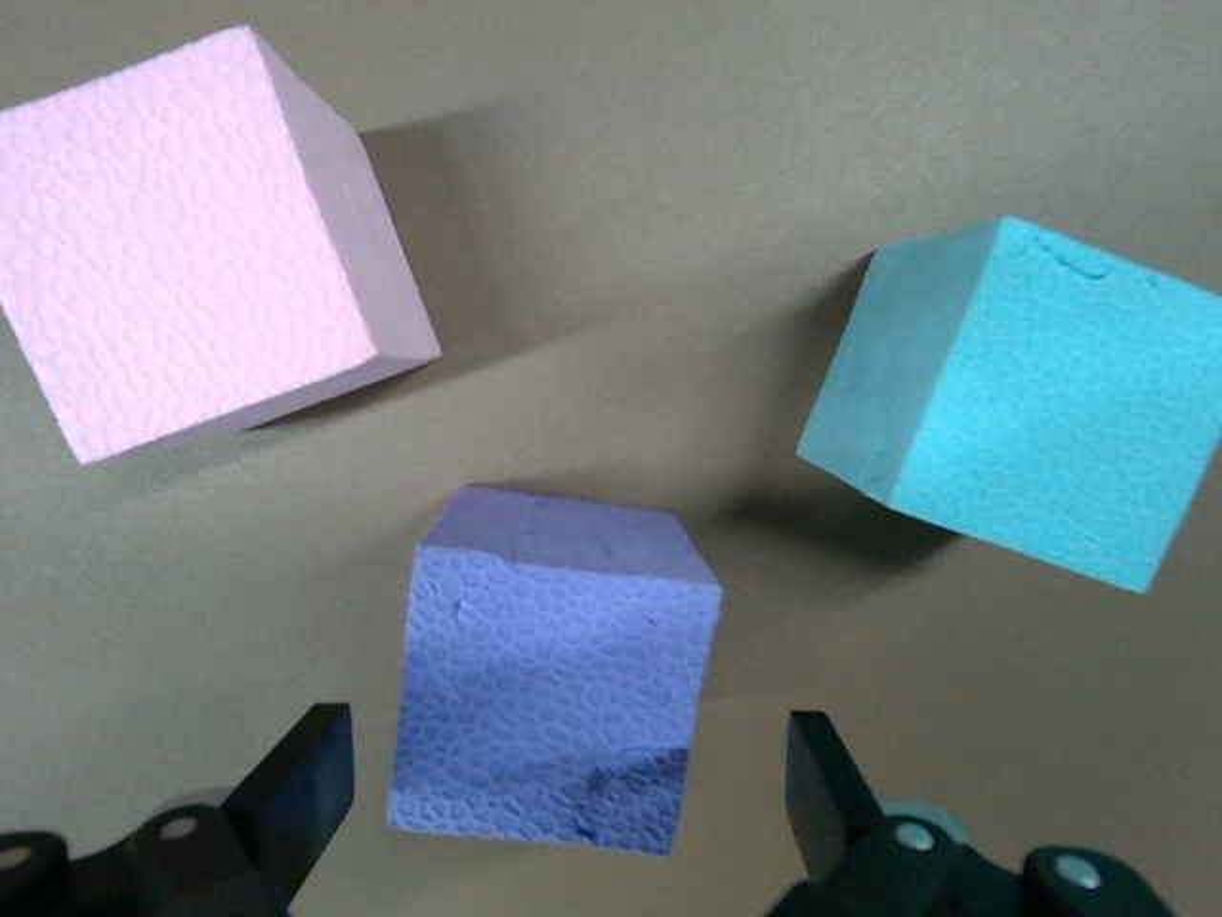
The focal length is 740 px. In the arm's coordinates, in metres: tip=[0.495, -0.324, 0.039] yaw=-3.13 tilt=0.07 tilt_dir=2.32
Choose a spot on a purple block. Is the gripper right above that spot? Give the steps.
Purple block: at (554, 660)
Spot straight below the gripper: (570, 746)
Gap right in the picture ≈ -0.002 m
Gap up in the picture ≈ 0.028 m
Picture right, in the arm's axes = (cos(yaw), sin(yaw)) = (cos(-3.13), sin(-3.13)) = (-1.000, -0.012)
Picture up, in the arm's axes = (-sin(yaw), cos(yaw)) = (0.012, -1.000)
Move = gap right · picture right + gap up · picture up = -0.002 · (-1.000, -0.012) + 0.028 · (0.012, -1.000) = (0.002, -0.028) m
Goal = tip + move = (0.495, -0.324) + (0.002, -0.028) = (0.497, -0.352) m
Distance to move = √(0.002² + (-0.028)²) = 0.028 m
Lined up (within 0.02 m)? 0.028 ≥ 0.02, so no
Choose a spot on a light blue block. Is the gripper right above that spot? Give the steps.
Light blue block: at (1022, 394)
Spot straight below the gripper: (570, 746)
Gap right in the picture ≈ 0.089 m
Gap up in the picture ≈ 0.077 m
Picture right, in the arm's axes = (cos(yaw), sin(yaw)) = (cos(-3.13), sin(-3.13)) = (-1.000, -0.012)
Picture up, in the arm's axes = (-sin(yaw), cos(yaw)) = (0.012, -1.000)
Move = gap right · picture right + gap up · picture up = 0.089 · (-1.000, -0.012) + 0.077 · (0.012, -1.000) = (-0.088, -0.078) m
Goal = tip + move = (0.495, -0.324) + (-0.088, -0.078) = (0.407, -0.402) m
Distance to move = √((-0.088)² + (-0.078)²) = 0.118 m
Lined up (within 0.02 m)? 0.118 ≥ 0.02, so no
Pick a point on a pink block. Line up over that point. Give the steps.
Pink block: at (193, 239)
Spot straight below the gripper: (570, 746)
Gap right in the picture ≈ -0.062 m
Gap up in the picture ≈ 0.107 m
Picture right, in the arm's axes = (cos(yaw), sin(yaw)) = (cos(-3.13), sin(-3.13)) = (-1.000, -0.012)
Picture up, in the arm's axes = (-sin(yaw), cos(yaw)) = (0.012, -1.000)
Move = gap right · picture right + gap up · picture up = -0.062 · (-1.000, -0.012) + 0.107 · (0.012, -1.000) = (0.063, -0.106) m
Goal = tip + move = (0.495, -0.324) + (0.063, -0.106) = (0.558, -0.430) m
Distance to move = √(0.063² + (-0.106)²) = 0.123 m
Already lined up (within 0.02 m)? 0.123 ≥ 0.02, so no
